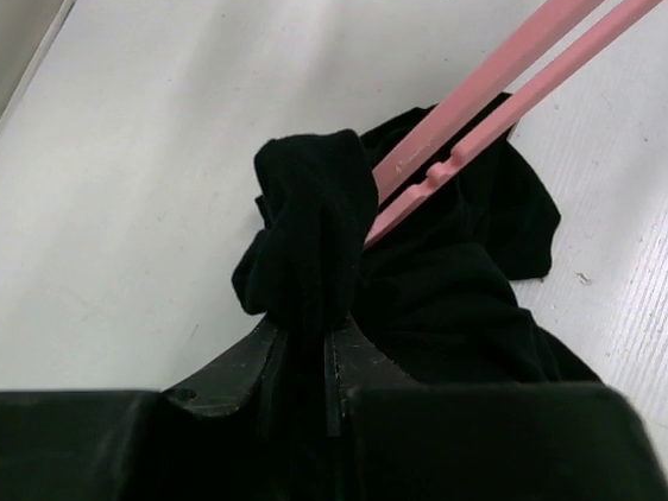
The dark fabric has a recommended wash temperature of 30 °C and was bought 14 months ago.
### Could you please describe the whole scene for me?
A crumpled, very dark piece of fabric lies on a pale, whitish surface, with the dark jaws of a gripper at the bottom edge. Two long pink bars, one with small notches, reach in from the upper right and meet the fabric.

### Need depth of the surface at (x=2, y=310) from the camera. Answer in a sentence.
The surface at (x=2, y=310) sits about 39.1 centimetres away.

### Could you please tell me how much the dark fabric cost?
I'm sorry, but the photo can't tell me what the fabric cost.

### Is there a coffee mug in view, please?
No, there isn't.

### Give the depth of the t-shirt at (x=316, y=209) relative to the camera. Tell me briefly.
About 12.0 centimetres.

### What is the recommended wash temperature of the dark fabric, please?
The recommended wash temperature of the dark fabric is 30 °C.

